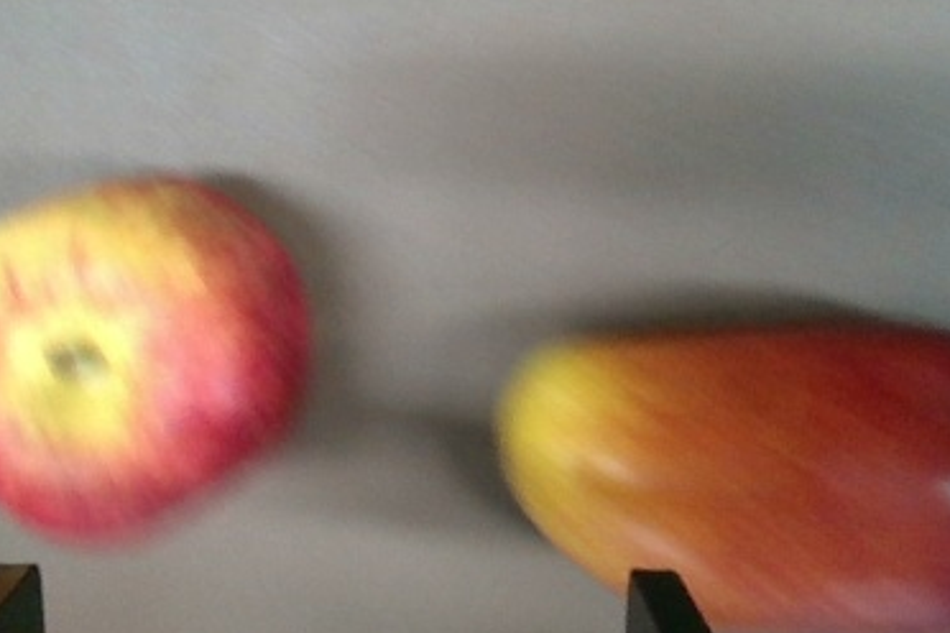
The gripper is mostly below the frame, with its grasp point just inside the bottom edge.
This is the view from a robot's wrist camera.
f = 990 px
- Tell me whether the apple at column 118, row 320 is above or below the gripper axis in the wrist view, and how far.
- 4.8 centimeters up
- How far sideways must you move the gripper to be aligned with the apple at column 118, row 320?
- 3.9 centimeters to the left
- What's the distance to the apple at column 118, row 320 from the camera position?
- about 17.6 centimeters
